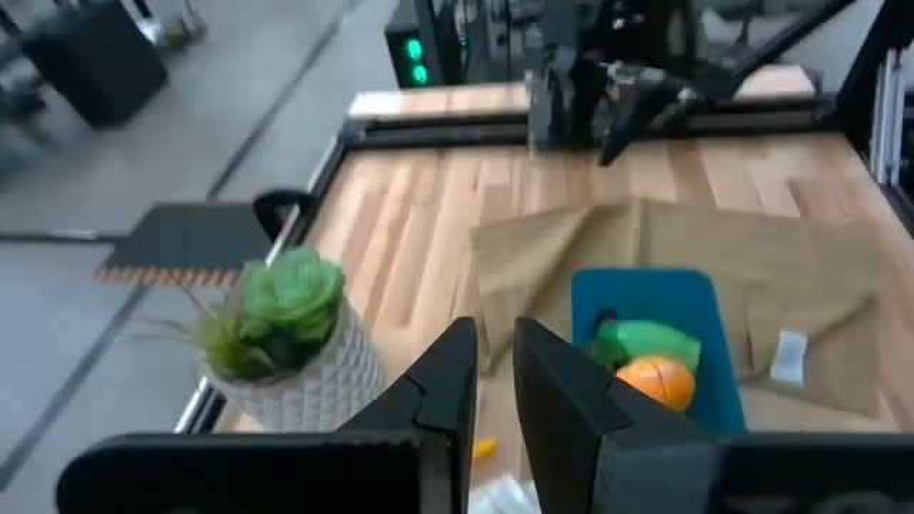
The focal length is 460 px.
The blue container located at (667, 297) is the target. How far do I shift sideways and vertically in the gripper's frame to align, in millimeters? Right by 190 mm, down by 131 mm
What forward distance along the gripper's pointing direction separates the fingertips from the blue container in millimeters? 314 mm
